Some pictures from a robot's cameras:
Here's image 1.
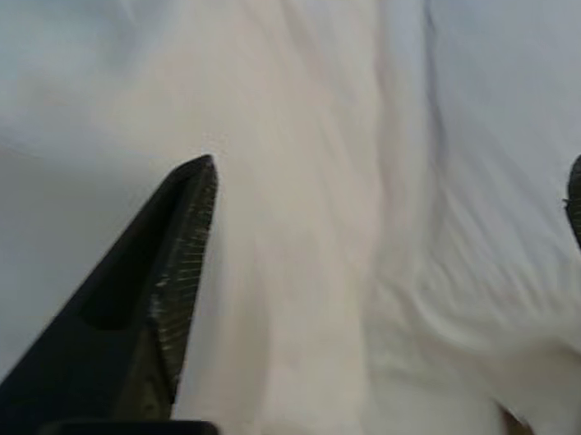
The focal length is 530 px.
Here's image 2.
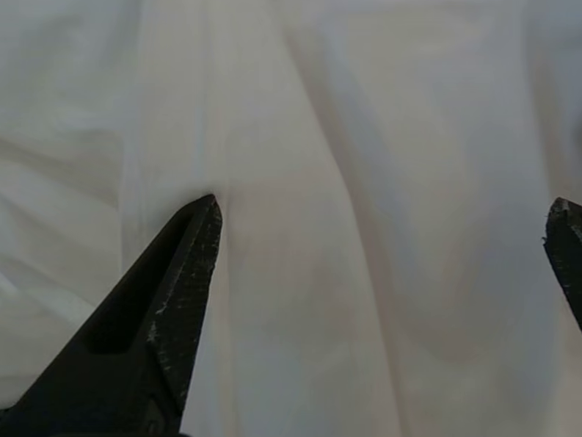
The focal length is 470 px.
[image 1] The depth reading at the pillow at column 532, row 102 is 0.576 m.
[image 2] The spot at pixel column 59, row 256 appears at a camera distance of 0.256 m.
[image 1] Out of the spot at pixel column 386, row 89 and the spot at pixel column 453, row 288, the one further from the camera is the spot at pixel column 386, row 89.
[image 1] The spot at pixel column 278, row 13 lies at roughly 0.466 m from the camera.
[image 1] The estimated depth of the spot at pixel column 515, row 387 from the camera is 0.642 m.
